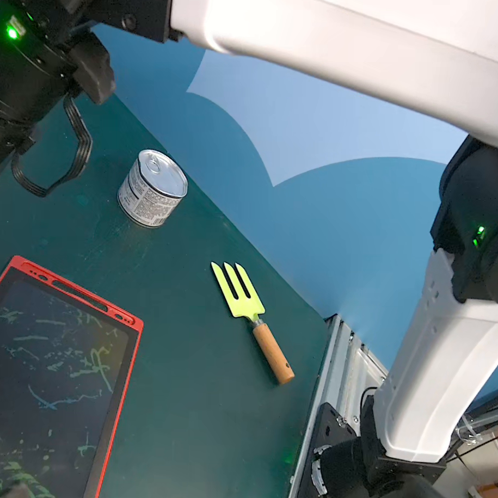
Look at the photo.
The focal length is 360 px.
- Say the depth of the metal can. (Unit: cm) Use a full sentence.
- From the lens, the metal can is about 44.1 centimetres away.
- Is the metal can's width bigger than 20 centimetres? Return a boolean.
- false
